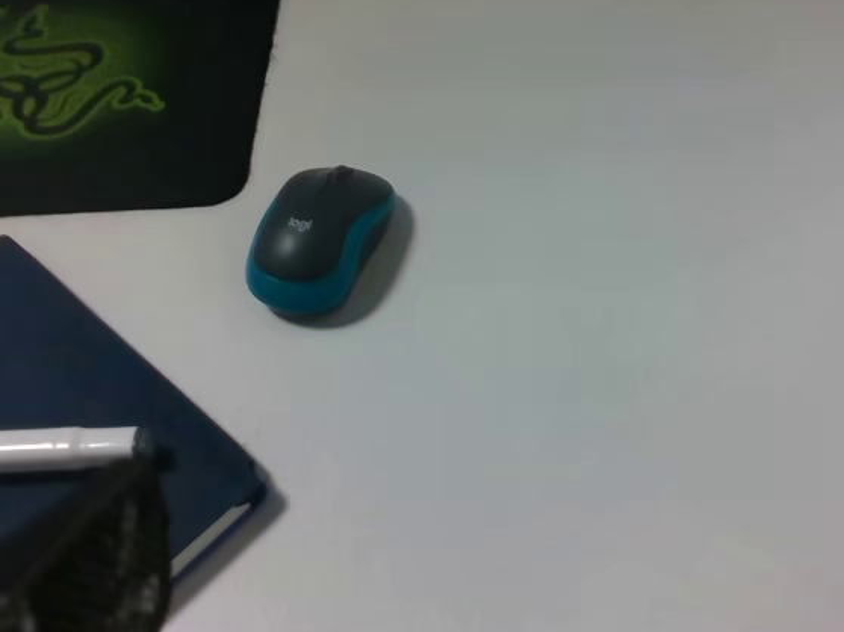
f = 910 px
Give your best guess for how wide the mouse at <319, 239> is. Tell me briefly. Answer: Best guess: 5.5 centimetres.
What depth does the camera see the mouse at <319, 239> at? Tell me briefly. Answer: Approximately 43.1 centimetres.
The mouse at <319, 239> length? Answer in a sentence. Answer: I'd guess 8.3 centimetres.
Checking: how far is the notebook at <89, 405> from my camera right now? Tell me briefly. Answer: 41.4 centimetres, roughly.
